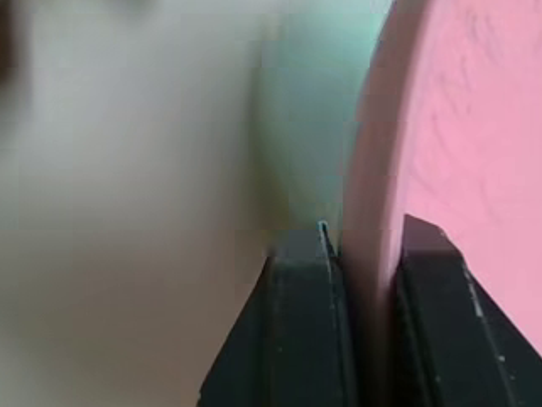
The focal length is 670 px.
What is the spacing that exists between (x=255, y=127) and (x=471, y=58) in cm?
13.5

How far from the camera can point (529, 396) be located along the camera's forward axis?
0.208 feet

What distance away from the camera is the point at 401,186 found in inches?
2.95

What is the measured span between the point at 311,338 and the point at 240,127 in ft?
0.63

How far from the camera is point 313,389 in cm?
6.3

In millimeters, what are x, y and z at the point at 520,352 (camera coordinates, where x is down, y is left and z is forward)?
(15, -25, 67)

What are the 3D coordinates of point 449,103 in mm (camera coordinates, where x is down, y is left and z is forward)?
(-19, -34, 125)

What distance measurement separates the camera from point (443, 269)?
74 millimetres

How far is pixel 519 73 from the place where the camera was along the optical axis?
5.59 inches

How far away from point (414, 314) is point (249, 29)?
23.5cm

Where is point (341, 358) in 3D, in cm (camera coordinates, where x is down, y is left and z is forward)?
(1.5, -0.7, 6.5)

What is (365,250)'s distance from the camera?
3.02 inches

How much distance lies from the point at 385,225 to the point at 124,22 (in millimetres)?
199

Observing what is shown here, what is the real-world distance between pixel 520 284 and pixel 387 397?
7.7cm

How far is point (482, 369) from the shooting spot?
2.54 inches

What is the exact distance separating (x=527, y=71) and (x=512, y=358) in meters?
0.10

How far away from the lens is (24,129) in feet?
0.65

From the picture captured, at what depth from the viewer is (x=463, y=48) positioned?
128mm
